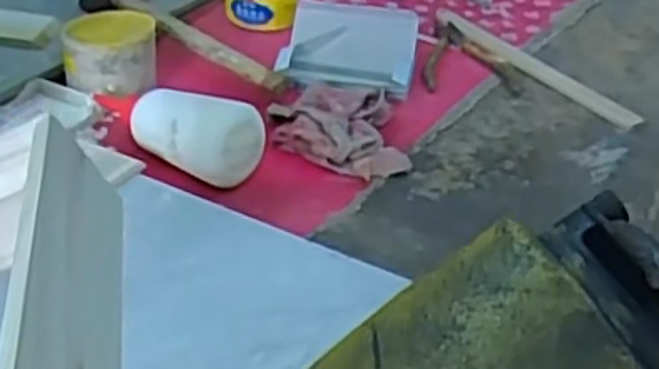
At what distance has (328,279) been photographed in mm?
603

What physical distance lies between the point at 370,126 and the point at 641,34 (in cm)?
42.0

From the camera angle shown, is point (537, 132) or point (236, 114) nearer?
point (236, 114)

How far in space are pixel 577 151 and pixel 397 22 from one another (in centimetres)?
23.5

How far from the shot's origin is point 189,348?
0.549 m

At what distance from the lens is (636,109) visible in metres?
0.873

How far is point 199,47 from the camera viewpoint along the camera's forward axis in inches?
34.72

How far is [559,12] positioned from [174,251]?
608mm

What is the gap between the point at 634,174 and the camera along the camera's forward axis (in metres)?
0.776

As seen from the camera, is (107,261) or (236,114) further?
(236,114)

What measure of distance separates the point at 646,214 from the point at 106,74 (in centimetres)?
46.2

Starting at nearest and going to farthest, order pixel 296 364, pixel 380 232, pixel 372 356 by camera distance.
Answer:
1. pixel 372 356
2. pixel 296 364
3. pixel 380 232

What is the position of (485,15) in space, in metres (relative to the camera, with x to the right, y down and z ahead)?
(0.178, -0.192, 1.052)

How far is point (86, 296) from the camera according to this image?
0.353 meters

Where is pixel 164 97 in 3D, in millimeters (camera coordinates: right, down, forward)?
(-126, -67, 727)

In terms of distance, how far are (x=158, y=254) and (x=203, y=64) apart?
0.997 feet

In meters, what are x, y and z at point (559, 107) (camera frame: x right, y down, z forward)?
(0.216, -0.072, 0.866)

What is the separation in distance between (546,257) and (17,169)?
0.988 ft

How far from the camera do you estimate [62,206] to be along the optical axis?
379mm

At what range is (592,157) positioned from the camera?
2.595ft

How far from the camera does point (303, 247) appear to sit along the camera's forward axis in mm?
633

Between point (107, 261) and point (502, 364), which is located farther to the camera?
point (107, 261)

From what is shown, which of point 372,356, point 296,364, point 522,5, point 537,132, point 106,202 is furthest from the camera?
point 522,5
